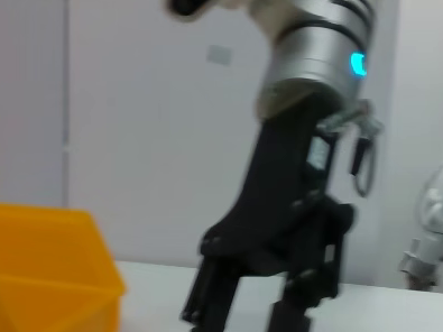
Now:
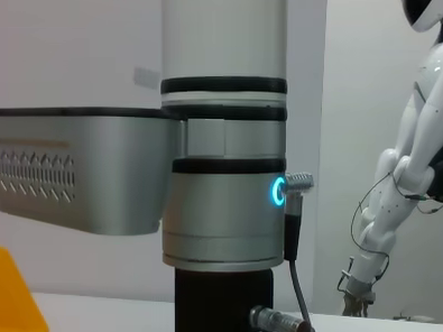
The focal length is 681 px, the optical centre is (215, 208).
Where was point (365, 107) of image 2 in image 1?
[435, 85]
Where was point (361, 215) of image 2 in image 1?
[427, 197]
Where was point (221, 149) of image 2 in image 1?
moved
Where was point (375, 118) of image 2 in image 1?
out of view
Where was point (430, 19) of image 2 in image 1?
out of view
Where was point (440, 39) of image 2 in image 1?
out of view
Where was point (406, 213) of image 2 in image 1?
out of view
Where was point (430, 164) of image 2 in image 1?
out of view
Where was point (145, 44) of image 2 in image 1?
[218, 20]
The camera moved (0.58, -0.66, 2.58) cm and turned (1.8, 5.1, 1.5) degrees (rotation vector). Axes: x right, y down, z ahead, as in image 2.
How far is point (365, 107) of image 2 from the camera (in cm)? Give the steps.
Match in image 1: (435, 85)
Lens distortion: small
Corrected for the turn = (435, 85) rotated by (-1.8, -5.1, -1.5) degrees = (366, 105)
Disparity in y = 105 - 107 = -2 px, too small to triangulate
Depth by eye ~ 247.8 cm
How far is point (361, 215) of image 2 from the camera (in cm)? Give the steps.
Match in image 1: (427, 197)
Lens distortion: small
Corrected for the turn = (427, 197) rotated by (-1.8, -5.1, -1.5) degrees = (362, 214)
Disparity in x = 362 - 361 = 1 px, too small to triangulate
Depth by eye ~ 203.9 cm
